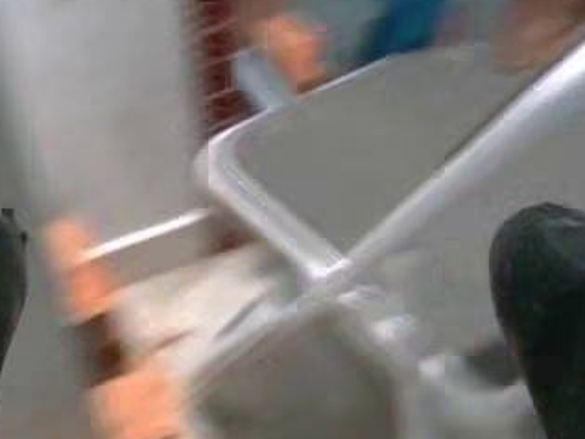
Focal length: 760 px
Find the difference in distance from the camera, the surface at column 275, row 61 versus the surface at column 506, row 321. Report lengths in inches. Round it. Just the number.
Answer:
36
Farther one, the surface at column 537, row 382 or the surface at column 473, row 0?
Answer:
surface at column 473, row 0
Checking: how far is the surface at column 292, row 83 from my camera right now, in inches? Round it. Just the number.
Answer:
39
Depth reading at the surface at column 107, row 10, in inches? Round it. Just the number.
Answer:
35
